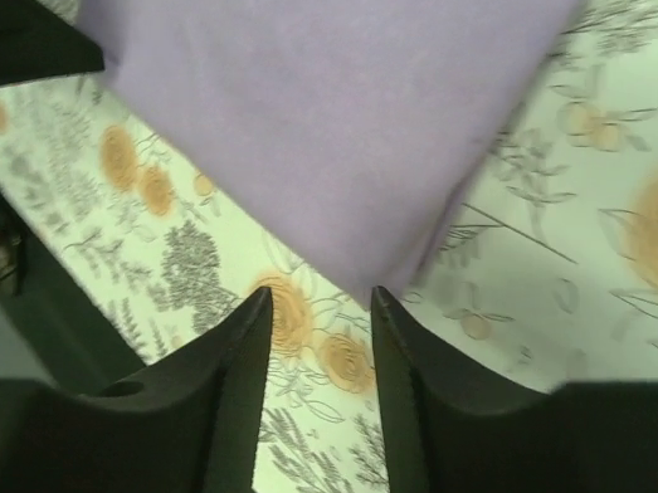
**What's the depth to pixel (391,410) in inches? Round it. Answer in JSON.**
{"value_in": 4}

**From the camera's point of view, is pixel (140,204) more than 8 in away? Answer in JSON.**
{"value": true}

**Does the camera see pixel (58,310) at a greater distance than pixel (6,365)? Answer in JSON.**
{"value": false}

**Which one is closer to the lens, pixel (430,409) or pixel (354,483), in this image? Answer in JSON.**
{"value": "pixel (430,409)"}

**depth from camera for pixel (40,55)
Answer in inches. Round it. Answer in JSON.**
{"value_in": 9}

